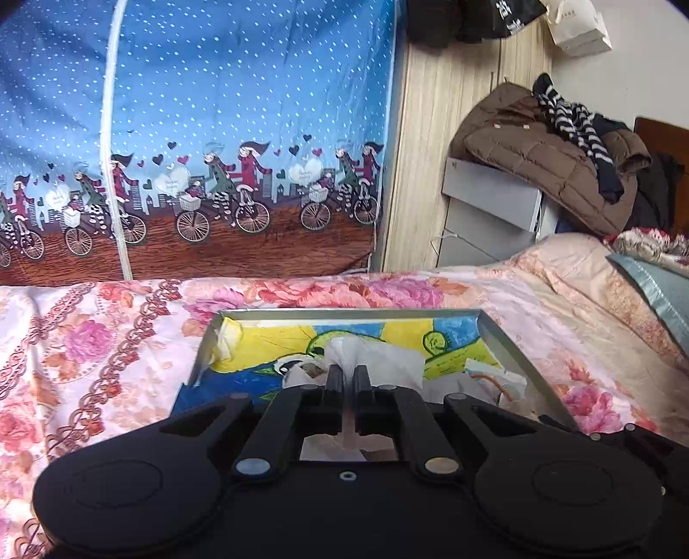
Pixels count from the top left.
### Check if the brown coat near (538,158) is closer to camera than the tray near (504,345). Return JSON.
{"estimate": false}

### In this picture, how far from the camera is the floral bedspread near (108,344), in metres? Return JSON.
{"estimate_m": 0.322}

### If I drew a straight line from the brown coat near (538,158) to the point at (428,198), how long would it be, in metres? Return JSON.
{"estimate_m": 0.458}

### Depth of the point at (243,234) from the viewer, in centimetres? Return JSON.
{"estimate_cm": 88.2}

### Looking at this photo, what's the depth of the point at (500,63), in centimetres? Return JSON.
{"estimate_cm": 83.6}

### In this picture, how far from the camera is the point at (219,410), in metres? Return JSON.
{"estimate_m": 0.084}

